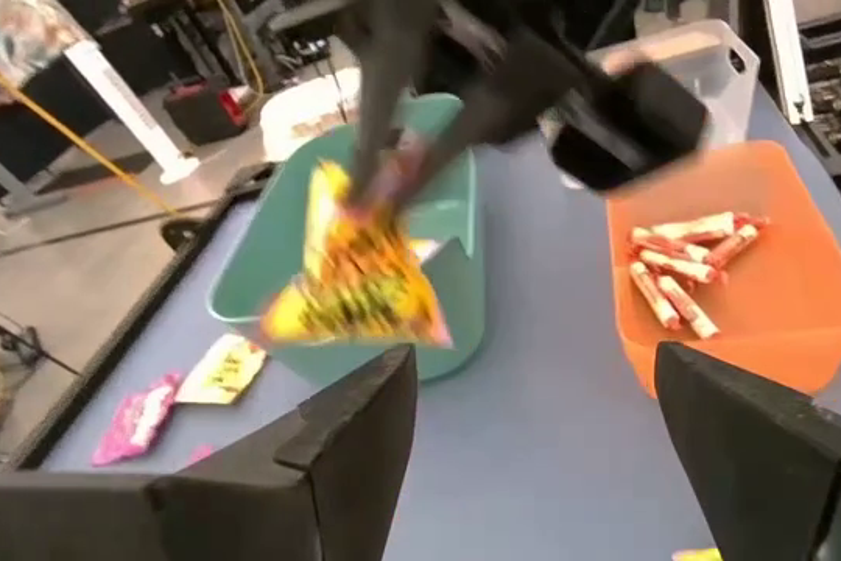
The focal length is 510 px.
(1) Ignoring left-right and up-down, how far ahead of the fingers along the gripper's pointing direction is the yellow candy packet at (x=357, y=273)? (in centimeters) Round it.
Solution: It's 6 centimeters.
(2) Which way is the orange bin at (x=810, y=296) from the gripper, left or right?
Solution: I'm going with right.
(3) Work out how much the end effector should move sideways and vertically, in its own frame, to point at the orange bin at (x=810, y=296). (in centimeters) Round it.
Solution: You'd move 20 centimeters right and 6 centimeters down.
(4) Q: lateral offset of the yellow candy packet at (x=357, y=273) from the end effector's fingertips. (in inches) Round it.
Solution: Around 2 inches left.
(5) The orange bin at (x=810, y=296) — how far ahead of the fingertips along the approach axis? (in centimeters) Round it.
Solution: Around 21 centimeters forward.
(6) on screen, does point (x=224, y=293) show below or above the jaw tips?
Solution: In the image, point (x=224, y=293) is above the jaw tips.
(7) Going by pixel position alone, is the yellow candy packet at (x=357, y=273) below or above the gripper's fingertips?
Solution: In the photo, the yellow candy packet at (x=357, y=273) is above the gripper's fingertips.
